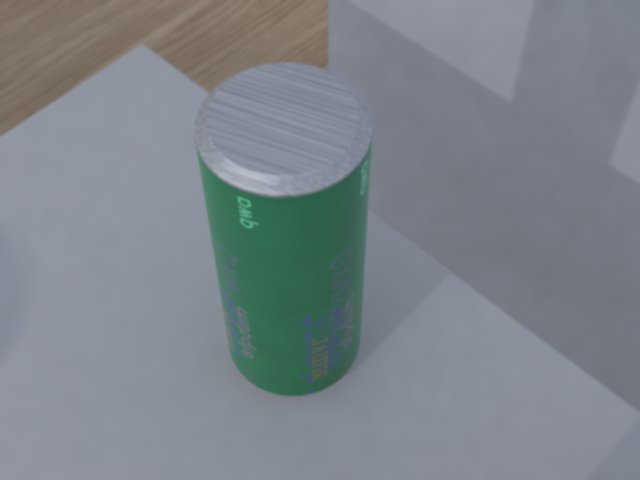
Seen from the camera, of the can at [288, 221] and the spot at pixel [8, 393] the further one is the spot at pixel [8, 393].
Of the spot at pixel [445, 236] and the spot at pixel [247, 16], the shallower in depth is the spot at pixel [445, 236].
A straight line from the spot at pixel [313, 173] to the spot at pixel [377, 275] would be 14.6 cm long.
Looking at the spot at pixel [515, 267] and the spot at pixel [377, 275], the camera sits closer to the spot at pixel [377, 275].
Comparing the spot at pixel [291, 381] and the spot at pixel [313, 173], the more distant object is the spot at pixel [291, 381].
